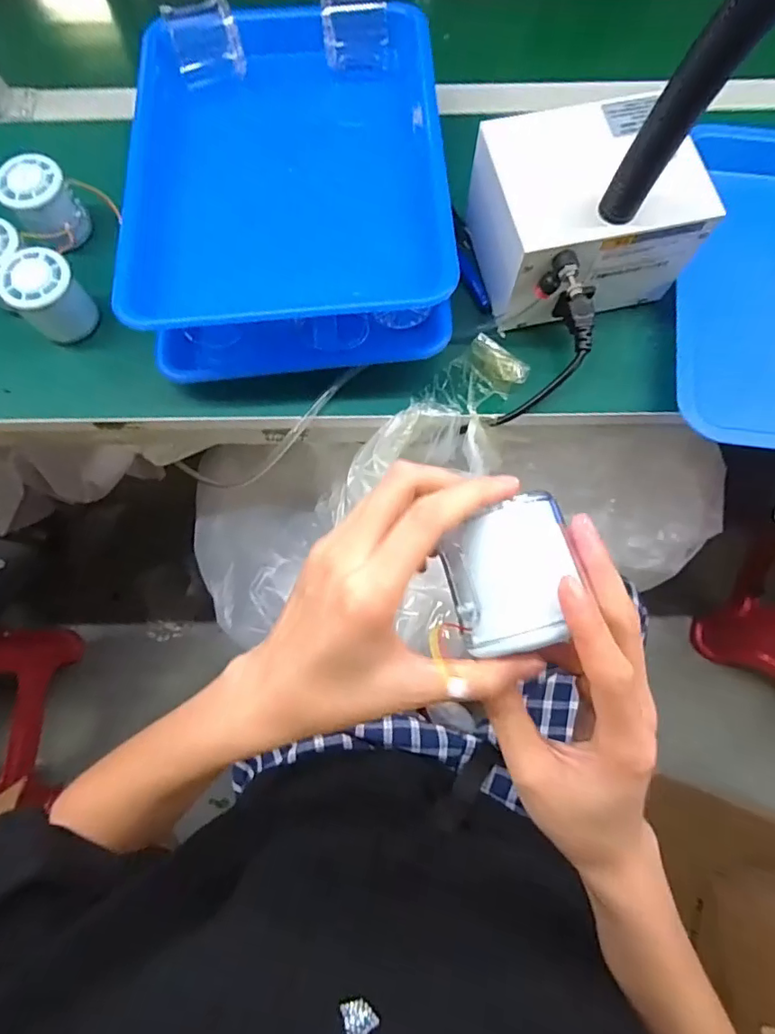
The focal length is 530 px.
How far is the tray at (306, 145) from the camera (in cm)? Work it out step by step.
Edge pixels: (127, 165), (446, 167)
Actual size: about 26.7 cm
Size in the image = sqrt((446 - 127)^2 + (167 - 165)^2) = 319 px
Depth = focal length * actual size / size in the image = 530 * 26.7 / 319 = 44.4 cm
